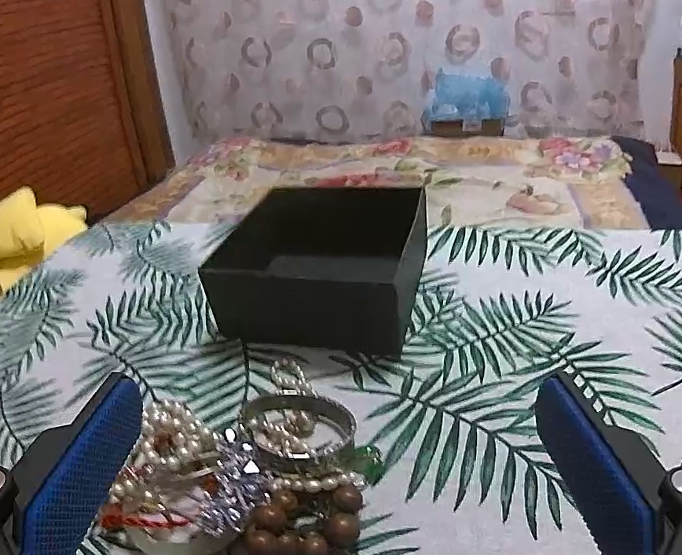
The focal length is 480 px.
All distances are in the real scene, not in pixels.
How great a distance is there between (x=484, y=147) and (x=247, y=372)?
1.27 metres

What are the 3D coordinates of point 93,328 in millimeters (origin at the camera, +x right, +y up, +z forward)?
(-199, -44, 355)

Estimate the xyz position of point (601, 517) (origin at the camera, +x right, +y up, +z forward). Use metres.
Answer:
(0.048, -0.045, 0.072)

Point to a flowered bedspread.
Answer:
(406, 177)

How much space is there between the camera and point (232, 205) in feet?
4.13

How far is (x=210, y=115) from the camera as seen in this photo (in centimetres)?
231.4

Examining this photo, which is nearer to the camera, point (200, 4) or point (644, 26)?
point (644, 26)

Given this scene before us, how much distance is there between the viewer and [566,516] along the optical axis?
18.6cm

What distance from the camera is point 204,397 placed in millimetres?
285

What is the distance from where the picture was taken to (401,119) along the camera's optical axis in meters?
2.12

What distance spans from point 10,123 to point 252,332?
3.336 ft

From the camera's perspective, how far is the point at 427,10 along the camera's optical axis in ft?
6.02

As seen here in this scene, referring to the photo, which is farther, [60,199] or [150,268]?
[60,199]

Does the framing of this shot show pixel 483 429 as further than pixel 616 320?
No

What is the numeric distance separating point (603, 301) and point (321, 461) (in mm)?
224

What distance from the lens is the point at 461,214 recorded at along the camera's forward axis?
3.505ft

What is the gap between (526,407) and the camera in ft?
0.81

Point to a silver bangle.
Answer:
(297,426)

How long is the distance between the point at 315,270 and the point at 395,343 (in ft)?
0.40
